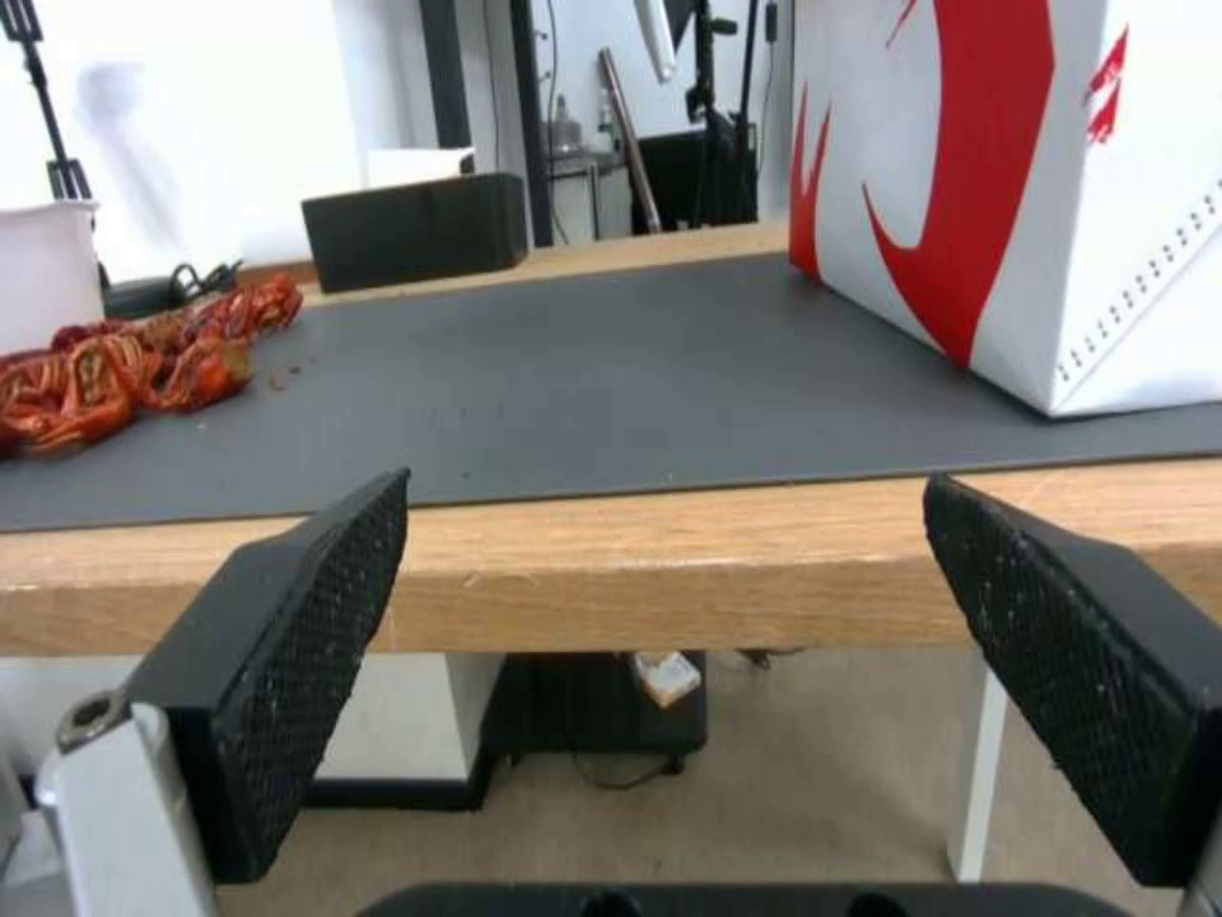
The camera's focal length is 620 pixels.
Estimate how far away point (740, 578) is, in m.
0.16
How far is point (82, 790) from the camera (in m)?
0.06
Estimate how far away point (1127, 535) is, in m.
0.14
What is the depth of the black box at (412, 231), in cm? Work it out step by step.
True size ≈ 23.7 cm
Endpoints: (311, 245), (525, 217)
Size in pixels = √((525 − 311)² + (245 − 217)²) = 216 px
Distance from the camera = focal length × true size / size in pixels = 620 × 23.7 / 216 = 68.0 cm
